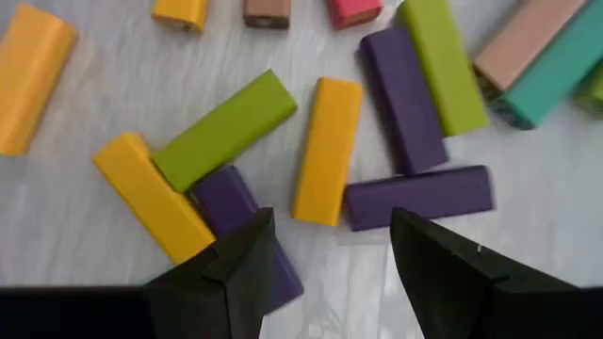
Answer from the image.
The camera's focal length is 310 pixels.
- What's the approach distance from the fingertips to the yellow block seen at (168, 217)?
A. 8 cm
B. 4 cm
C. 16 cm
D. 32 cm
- B
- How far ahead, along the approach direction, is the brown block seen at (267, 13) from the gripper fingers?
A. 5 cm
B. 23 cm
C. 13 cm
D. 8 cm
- D
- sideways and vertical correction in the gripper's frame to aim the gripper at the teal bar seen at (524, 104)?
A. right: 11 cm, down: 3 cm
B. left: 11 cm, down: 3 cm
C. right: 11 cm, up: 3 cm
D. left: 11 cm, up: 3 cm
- C
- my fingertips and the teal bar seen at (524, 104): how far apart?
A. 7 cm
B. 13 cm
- B
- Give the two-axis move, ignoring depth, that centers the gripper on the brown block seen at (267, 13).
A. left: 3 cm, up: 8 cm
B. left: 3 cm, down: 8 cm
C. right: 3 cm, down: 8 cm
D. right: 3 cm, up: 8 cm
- A
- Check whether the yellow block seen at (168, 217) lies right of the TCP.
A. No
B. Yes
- A
